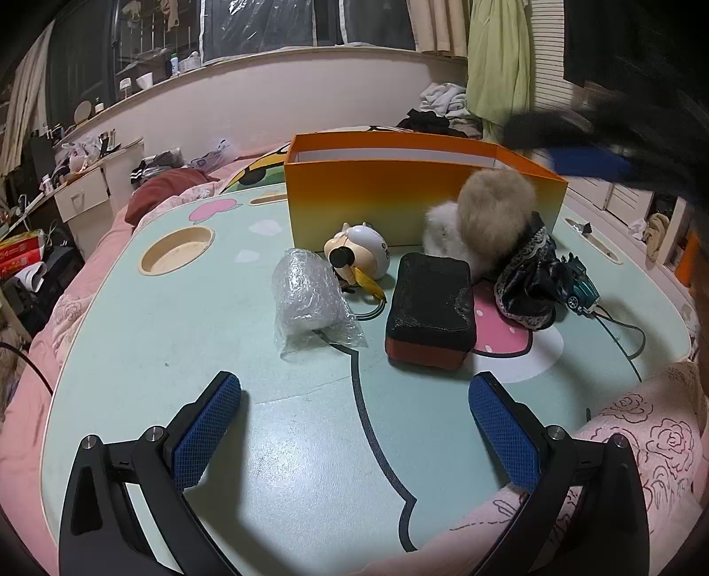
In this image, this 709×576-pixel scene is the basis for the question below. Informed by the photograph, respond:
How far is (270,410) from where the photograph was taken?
0.110 metres

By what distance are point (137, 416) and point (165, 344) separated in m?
0.049

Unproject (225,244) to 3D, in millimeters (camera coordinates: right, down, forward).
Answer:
(-110, -49, 213)

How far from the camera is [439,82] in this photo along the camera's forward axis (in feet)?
3.752

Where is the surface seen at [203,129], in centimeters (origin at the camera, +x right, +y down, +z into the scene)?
(-81.2, -93.4, 108.9)

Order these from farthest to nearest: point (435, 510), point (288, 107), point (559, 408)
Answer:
1. point (288, 107)
2. point (559, 408)
3. point (435, 510)

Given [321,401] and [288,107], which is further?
[288,107]

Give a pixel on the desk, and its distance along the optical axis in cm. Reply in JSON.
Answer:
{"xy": [288, 443], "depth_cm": 9.9}

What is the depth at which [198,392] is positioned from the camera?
0.371 ft

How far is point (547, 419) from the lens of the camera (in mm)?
99

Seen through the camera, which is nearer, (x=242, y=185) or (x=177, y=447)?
(x=177, y=447)

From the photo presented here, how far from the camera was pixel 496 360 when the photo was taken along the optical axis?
127 millimetres

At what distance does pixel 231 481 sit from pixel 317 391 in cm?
5.7

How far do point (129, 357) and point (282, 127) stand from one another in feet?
4.822

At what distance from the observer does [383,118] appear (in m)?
1.267

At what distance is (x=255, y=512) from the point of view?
76mm

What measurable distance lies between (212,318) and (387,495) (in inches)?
5.27

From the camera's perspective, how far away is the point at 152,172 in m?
0.986
